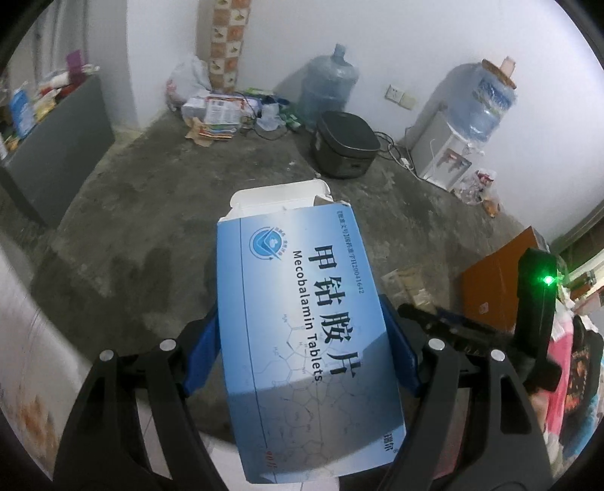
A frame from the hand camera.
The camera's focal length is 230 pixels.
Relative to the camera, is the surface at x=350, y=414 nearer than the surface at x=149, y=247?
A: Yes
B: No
A: Yes

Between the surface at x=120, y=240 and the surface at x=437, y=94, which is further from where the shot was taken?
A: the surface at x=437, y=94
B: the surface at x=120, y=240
A: the surface at x=437, y=94

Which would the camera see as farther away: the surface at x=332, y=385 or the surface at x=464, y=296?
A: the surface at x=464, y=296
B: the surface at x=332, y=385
A: the surface at x=464, y=296

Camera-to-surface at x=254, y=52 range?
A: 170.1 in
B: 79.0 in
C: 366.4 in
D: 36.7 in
D: 36.7 in

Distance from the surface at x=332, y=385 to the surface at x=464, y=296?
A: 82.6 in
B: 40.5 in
B: 40.5 in

